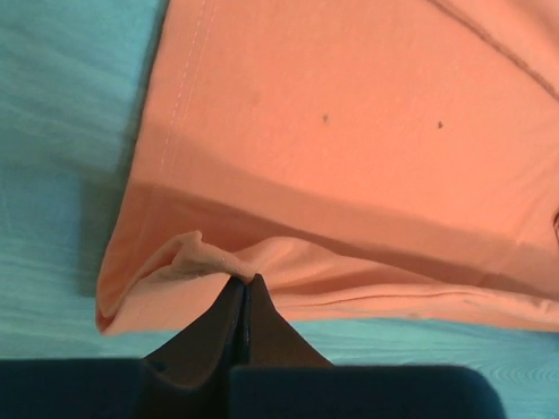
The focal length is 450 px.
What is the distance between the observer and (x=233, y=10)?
178 mm

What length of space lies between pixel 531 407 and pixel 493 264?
34.9 centimetres

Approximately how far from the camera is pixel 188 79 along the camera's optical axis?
0.180 meters

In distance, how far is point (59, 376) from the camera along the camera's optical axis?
1.27 inches

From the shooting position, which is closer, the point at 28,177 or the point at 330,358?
the point at 28,177

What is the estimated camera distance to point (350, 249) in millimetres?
271

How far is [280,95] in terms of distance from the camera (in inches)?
8.06

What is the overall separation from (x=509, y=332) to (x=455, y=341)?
91 mm

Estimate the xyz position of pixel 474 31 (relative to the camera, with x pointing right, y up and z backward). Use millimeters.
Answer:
(107, 98, -251)

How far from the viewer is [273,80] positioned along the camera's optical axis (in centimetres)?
20.0

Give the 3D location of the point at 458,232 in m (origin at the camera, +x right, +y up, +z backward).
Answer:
(0.129, -0.017, -0.323)

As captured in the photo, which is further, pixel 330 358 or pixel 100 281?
pixel 330 358

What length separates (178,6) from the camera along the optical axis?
0.166 metres

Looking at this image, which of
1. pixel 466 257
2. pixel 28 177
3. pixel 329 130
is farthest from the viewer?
pixel 466 257

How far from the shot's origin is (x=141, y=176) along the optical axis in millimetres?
186

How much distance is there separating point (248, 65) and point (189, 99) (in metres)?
0.030

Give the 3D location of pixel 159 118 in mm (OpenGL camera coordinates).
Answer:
(-49, 37, -180)

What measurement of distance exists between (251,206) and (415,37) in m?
0.120

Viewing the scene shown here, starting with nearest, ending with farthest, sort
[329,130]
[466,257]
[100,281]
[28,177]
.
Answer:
[28,177] < [100,281] < [329,130] < [466,257]

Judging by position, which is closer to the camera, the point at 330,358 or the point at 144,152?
the point at 144,152

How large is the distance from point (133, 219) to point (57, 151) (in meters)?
0.042

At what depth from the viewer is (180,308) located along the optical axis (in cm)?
21.9

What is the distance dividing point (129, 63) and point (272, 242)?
0.348 ft
